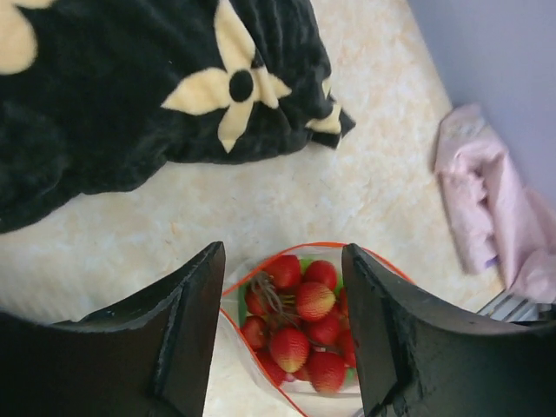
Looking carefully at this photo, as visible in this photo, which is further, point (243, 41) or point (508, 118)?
point (508, 118)

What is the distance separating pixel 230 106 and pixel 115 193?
7.25 inches

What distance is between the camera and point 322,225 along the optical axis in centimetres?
52.8

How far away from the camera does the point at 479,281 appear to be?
0.647 meters

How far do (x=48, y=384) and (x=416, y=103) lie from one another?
723 millimetres

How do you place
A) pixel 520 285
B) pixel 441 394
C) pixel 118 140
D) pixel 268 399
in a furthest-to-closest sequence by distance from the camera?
pixel 520 285 → pixel 268 399 → pixel 118 140 → pixel 441 394

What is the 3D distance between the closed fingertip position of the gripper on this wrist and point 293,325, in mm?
203

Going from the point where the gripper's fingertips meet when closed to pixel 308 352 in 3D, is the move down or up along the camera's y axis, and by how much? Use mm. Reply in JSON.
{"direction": "down", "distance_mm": 117}

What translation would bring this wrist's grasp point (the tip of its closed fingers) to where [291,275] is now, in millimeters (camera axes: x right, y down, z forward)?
(8, 48, 193)

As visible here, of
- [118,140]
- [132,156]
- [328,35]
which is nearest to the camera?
[118,140]

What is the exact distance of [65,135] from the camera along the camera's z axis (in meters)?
0.285

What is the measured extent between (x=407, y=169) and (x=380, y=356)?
1.899 feet

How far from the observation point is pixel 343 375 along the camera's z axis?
0.995 ft

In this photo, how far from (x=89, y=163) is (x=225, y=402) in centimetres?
32.6

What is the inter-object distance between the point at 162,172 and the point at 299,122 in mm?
190

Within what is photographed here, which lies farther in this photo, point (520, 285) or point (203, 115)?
point (520, 285)

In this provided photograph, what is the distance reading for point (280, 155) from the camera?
1.700 ft

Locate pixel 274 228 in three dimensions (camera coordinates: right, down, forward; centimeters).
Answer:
(-1.2, 2.9, 49.4)

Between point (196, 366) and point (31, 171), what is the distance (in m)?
0.288

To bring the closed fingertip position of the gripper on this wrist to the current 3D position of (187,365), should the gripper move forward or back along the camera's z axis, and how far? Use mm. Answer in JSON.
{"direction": "back", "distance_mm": 56}

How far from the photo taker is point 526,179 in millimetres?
692

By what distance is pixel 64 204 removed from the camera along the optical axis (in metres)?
0.391

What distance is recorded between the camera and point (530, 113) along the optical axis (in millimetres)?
645

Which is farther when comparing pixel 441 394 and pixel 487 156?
pixel 487 156

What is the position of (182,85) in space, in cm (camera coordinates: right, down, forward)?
(-9.3, -11.4, 31.2)

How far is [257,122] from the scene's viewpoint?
16.00 inches

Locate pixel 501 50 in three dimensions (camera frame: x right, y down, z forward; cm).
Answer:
(42.3, -30.5, 64.7)
